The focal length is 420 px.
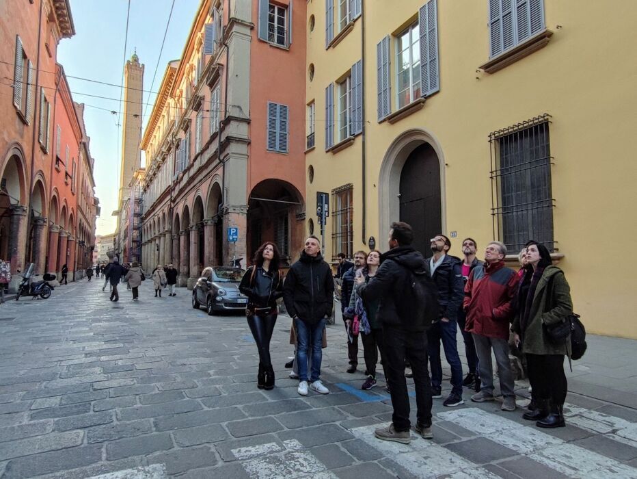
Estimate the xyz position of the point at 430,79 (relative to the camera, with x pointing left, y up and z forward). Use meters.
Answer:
(-3.06, 4.37, 11.52)

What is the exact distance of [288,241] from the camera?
20.5 m

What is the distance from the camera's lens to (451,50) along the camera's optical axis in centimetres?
1088

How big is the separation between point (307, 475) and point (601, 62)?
27.4 feet

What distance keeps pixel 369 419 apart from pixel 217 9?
2420 cm

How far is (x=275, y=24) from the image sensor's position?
19938 millimetres

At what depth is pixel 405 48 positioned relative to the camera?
13.1 m

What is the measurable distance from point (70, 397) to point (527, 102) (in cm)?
938

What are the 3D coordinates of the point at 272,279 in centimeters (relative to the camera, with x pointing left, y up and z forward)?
(56, -49, 511)

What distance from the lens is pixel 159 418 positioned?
12.5ft

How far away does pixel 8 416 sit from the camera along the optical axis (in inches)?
152

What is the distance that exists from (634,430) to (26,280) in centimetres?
1949

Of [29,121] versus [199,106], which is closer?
[29,121]

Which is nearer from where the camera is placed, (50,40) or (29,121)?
(29,121)

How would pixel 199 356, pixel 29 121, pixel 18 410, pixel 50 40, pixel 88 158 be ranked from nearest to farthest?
pixel 18 410 → pixel 199 356 → pixel 29 121 → pixel 50 40 → pixel 88 158

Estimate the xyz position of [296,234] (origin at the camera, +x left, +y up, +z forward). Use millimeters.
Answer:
(1009, 240, 19719)

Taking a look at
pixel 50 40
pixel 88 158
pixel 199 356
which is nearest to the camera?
pixel 199 356

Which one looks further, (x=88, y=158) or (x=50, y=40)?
(x=88, y=158)

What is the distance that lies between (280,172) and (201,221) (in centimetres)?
799

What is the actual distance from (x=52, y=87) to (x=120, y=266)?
527 inches

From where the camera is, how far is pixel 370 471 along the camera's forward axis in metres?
2.87

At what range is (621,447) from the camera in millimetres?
3254

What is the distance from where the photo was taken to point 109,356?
6.40 metres
